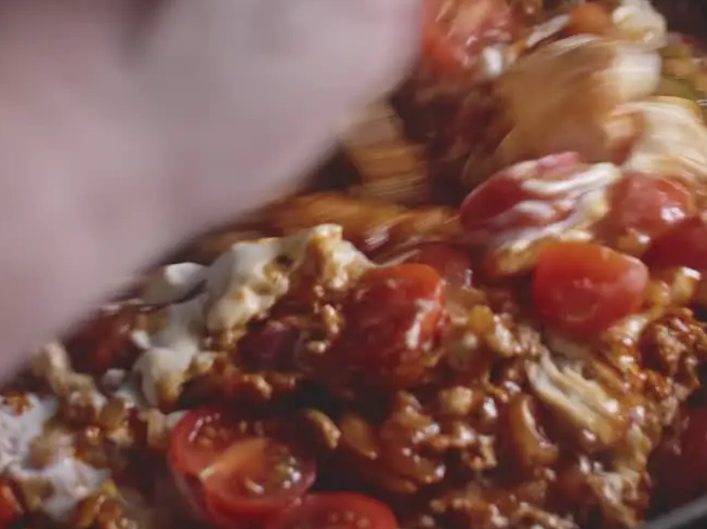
the halved cherry tomato @ <529, 195> long side: 0.03 m.
